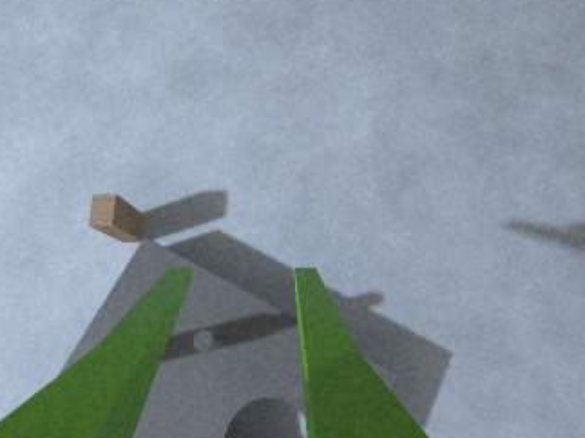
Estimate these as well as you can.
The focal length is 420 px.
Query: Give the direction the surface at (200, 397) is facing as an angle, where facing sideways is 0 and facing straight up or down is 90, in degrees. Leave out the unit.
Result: 90
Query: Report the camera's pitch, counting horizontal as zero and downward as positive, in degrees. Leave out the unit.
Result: 77
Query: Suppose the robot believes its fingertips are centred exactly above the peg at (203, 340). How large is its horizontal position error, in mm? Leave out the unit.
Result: 34
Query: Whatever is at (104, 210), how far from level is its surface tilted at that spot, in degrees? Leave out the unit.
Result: 1
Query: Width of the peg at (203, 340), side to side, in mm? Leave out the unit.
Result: 9
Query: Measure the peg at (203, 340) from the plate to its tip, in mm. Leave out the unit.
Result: 50
